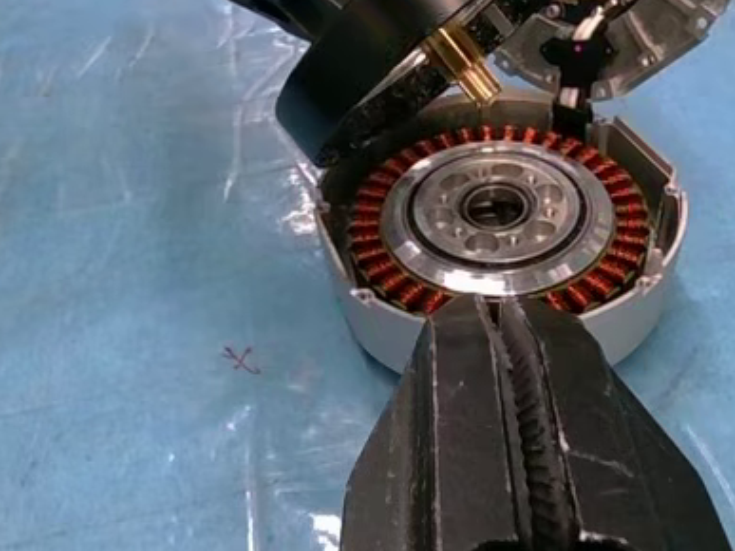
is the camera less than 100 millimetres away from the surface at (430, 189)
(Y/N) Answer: N
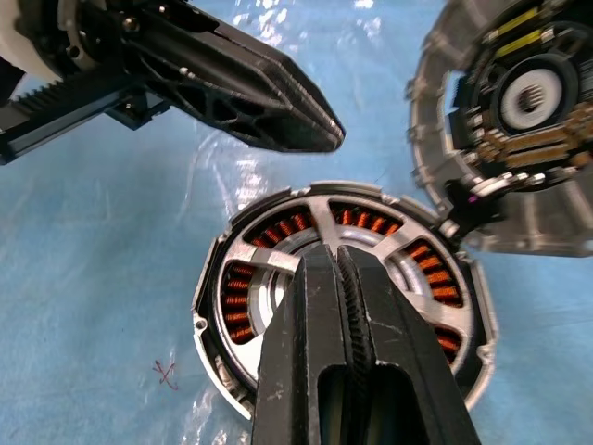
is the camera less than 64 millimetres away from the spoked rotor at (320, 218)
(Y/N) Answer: N
